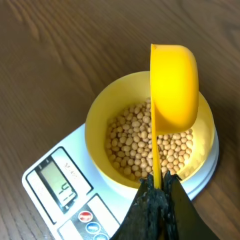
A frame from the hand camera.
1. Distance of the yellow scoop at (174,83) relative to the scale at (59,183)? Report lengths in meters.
0.190 m
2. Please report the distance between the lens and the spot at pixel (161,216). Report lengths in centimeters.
6.7 cm
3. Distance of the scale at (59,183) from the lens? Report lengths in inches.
10.1 in
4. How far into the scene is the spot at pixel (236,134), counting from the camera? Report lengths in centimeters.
26.0 cm
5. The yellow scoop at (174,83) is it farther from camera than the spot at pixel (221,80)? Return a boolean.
false
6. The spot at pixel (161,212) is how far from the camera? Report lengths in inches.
2.7 in
